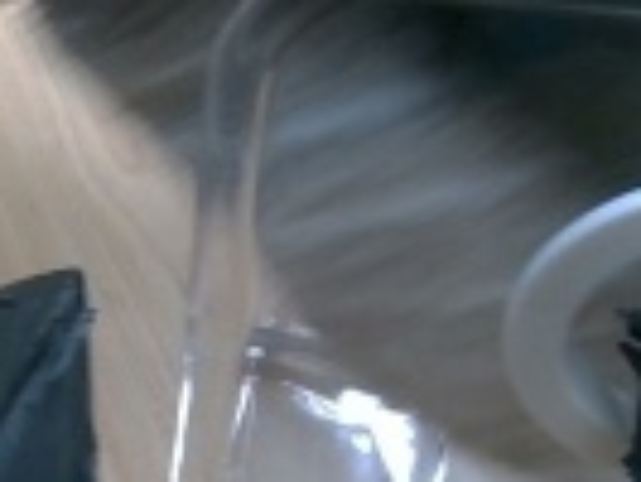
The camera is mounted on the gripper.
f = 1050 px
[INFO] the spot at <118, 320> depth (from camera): 9 inches
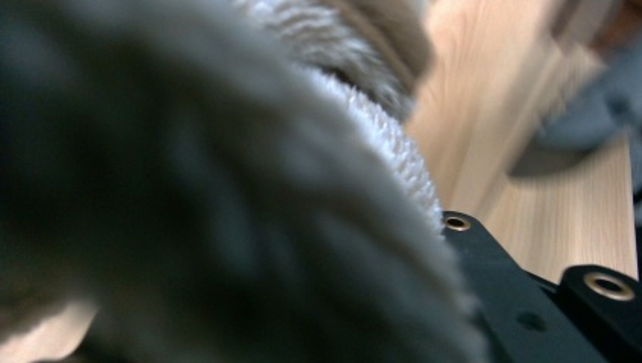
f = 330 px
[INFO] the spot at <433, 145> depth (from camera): 8 inches
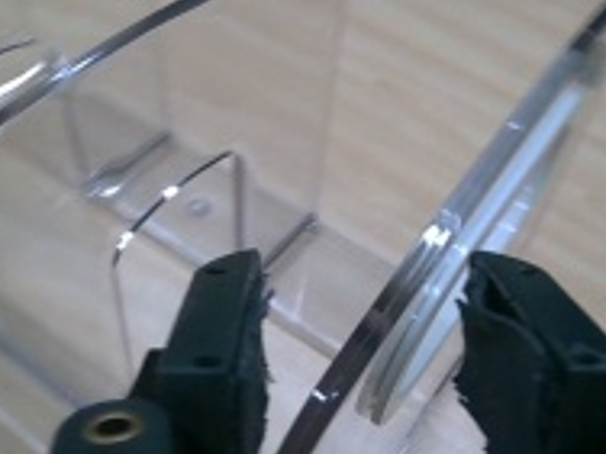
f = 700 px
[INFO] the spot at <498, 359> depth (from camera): 3 inches
